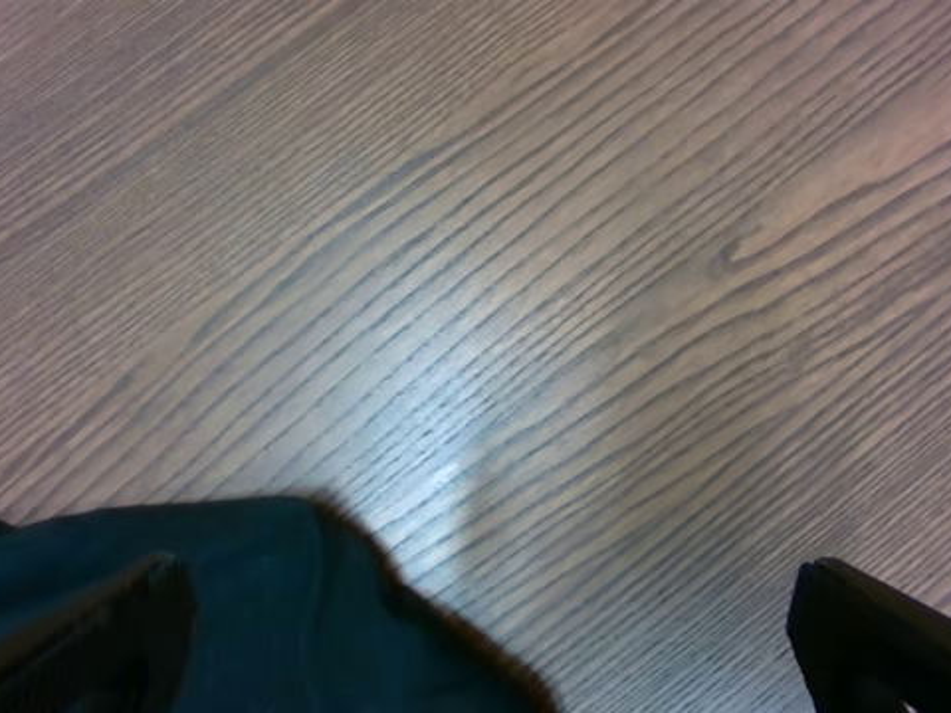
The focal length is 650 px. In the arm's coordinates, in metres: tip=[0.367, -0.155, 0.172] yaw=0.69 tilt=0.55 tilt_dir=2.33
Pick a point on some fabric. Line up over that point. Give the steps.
Fabric: pixel (319, 640)
Spot straight below the gripper: (509, 485)
Error right in the image ≈ -0.077 m
Error up in the image ≈ -0.063 m
Image right, in the arm's axes = (cos(yaw), sin(yaw)) = (cos(0.69), sin(0.69)) = (0.771, 0.637)
Image up, in the arm's axes = (-sin(yaw), cos(yaw)) = (-0.637, 0.771)
Move = error right × image right + error up × image up = -0.077 × (0.771, 0.637) + (-0.063) × (-0.637, 0.771) = (-0.019, -0.098) m
Goal = tip + move = (0.367, -0.155) + (-0.019, -0.098) = (0.348, -0.253) m
Distance to move = √((-0.019)² + (-0.098)²) = 0.100 m
Lined up already (within 0.02 m)? 0.100 ≥ 0.02, so no
